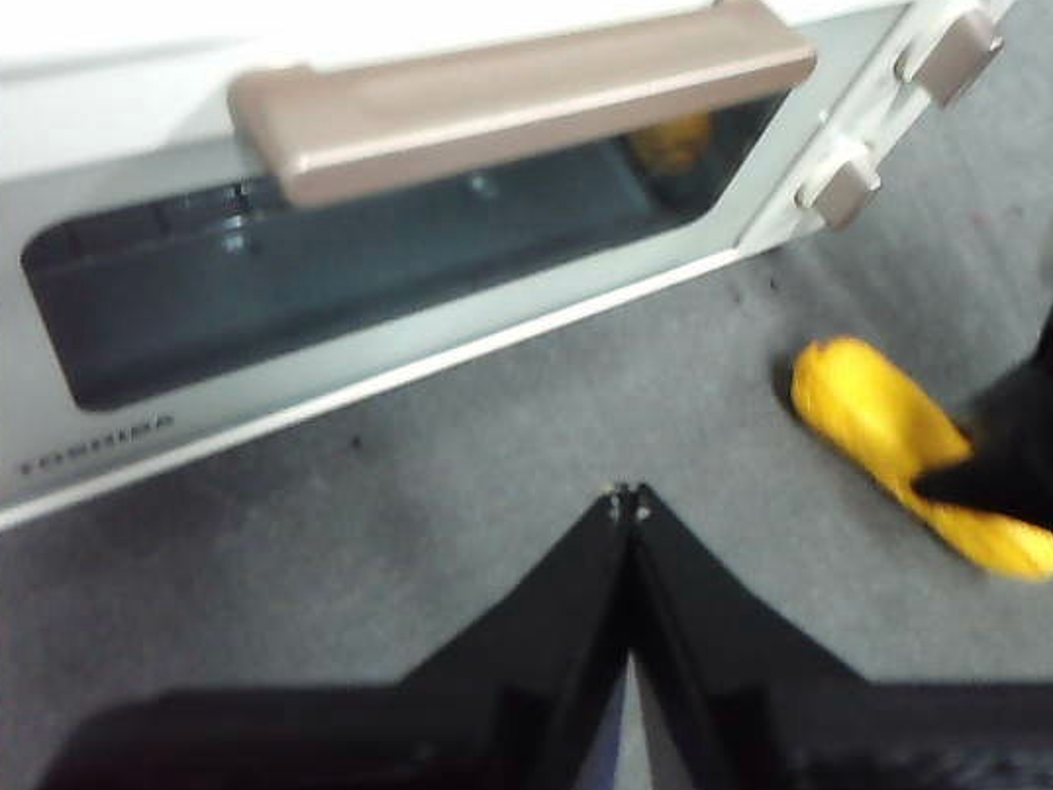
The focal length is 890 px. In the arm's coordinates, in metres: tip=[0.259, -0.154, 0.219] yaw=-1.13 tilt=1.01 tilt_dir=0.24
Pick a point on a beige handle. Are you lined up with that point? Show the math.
Beige handle: at (342, 136)
Spot straight below the gripper: (439, 788)
Error right in the image ≈ -0.052 m
Error up in the image ≈ 0.078 m
Image right, in the arm's axes = (cos(yaw), sin(yaw)) = (cos(-1.13), sin(-1.13)) = (0.427, -0.904)
Image up, in the arm's axes = (-sin(yaw), cos(yaw)) = (0.904, 0.427)
Move = error right · image right + error up · image up = -0.052 · (0.427, -0.904) + 0.078 · (0.904, 0.427) = (0.048, 0.080) m
New position = tip + move = (0.259, -0.154) + (0.048, 0.080) = (0.307, -0.074) m
Length of the move = √(0.048² + 0.080²) = 0.093 m
Lined up (within 0.02 m)? 0.093 ≥ 0.02, so no
